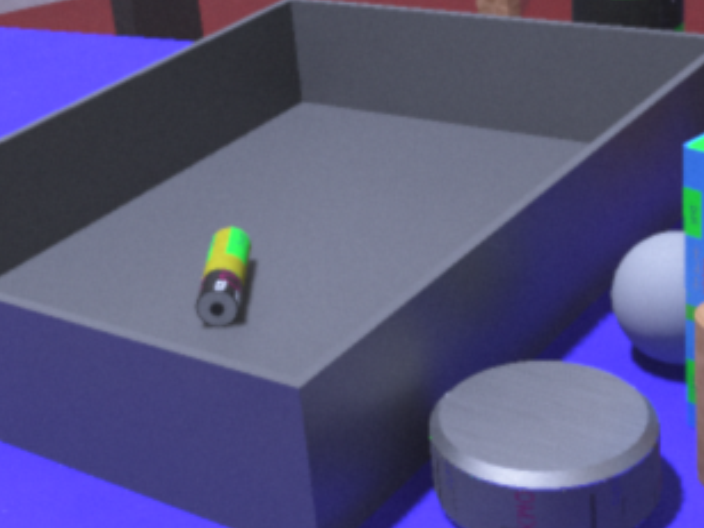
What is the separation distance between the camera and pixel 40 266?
2.644 feet

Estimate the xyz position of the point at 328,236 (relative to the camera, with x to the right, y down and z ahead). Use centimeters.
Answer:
(-1.3, -1.5, 80.6)

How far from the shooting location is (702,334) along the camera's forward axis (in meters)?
0.55

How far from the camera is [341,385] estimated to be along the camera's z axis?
0.55m

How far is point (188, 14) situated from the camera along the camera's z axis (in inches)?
97.42

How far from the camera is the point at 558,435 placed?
559 millimetres

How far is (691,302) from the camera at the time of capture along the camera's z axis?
593 mm

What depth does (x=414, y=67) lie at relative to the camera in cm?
93.5

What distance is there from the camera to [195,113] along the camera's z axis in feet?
2.98

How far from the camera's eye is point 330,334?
2.323ft
